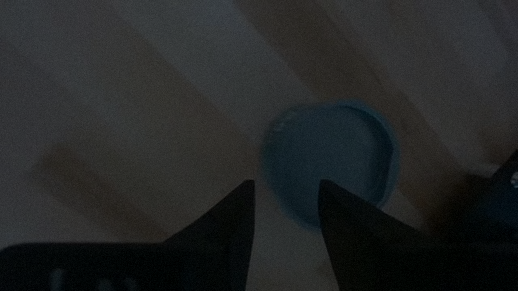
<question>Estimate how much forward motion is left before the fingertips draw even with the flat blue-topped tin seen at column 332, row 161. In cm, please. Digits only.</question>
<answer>4.2</answer>
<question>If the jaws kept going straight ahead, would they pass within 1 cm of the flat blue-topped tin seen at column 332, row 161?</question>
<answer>no</answer>
